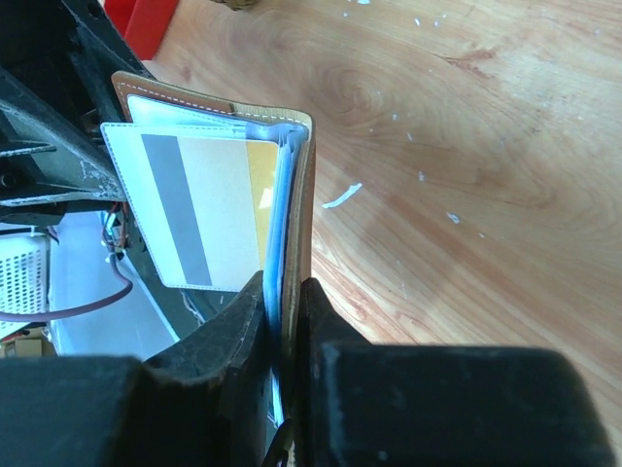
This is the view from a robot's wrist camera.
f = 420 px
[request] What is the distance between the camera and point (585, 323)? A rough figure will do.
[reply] 16 cm
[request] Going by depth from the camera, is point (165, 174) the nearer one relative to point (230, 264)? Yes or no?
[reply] Yes
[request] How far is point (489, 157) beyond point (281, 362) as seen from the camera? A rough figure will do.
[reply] 8 cm
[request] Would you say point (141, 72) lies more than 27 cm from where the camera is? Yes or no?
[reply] No
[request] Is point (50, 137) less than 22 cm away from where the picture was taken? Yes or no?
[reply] Yes
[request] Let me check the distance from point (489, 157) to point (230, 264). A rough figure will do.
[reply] 12 cm
